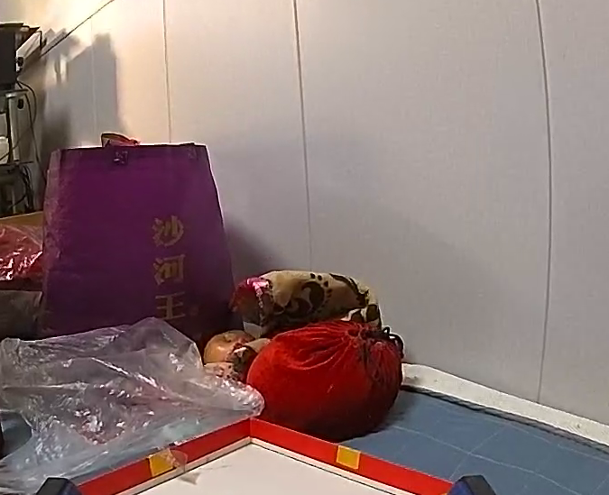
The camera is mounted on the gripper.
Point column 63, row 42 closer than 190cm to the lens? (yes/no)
Yes.
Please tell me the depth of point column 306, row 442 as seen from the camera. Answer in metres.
0.521m.
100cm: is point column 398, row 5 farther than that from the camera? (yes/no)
No.
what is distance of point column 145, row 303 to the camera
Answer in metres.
0.692m.
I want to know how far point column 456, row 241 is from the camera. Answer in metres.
0.679m.
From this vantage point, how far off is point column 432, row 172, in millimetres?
693mm.
